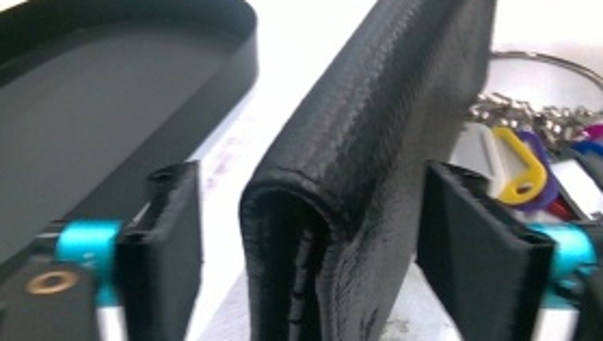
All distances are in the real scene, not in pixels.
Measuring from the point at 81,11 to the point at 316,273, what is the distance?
12.02 inches

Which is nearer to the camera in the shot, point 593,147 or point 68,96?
point 593,147

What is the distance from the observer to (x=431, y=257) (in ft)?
0.335

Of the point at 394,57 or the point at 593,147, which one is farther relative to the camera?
the point at 593,147

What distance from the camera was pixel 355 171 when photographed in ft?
0.285

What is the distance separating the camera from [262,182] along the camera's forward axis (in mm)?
82

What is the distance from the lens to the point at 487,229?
0.081 metres

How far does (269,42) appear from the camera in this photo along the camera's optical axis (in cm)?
32.8

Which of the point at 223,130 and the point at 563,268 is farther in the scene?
the point at 223,130

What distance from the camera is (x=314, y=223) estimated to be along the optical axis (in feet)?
0.274

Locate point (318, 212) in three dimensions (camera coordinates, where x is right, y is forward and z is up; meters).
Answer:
(0.003, 0.081, -0.007)

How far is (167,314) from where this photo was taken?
0.263ft

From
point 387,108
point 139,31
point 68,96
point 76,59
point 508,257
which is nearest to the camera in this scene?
point 508,257

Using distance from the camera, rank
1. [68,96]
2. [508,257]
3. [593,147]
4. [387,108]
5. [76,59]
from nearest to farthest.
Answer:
[508,257]
[387,108]
[593,147]
[68,96]
[76,59]

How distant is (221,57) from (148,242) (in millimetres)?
245

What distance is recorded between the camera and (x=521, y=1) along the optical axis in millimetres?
415

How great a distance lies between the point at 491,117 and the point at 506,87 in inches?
2.66

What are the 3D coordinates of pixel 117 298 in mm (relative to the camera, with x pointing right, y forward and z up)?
(-31, 77, -22)

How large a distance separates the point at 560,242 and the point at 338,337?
0.043 metres

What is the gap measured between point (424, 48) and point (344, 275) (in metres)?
0.073

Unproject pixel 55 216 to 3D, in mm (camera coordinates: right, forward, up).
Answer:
(-102, 187, -19)

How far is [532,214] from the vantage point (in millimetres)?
200

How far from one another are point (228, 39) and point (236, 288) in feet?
0.658
